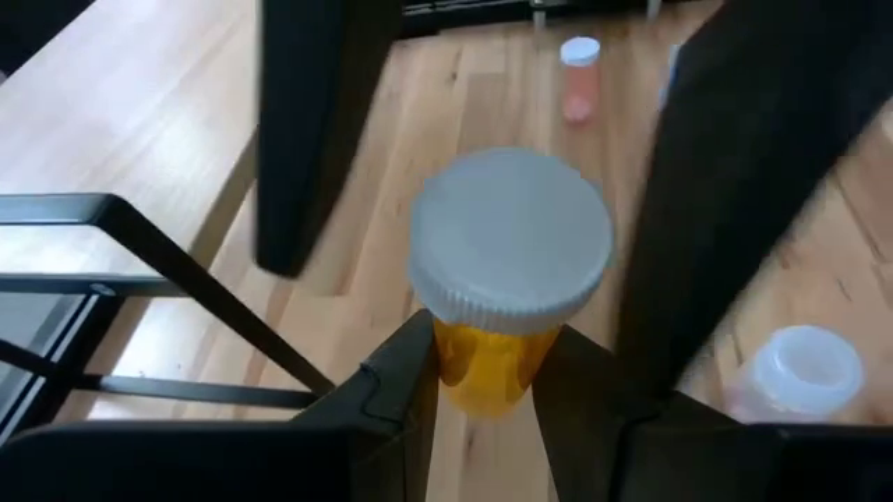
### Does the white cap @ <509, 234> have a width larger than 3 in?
No.

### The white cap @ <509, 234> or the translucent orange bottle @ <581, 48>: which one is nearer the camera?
It's the white cap.

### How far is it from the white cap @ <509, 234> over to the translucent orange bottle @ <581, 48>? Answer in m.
Best guess: 0.305 m.

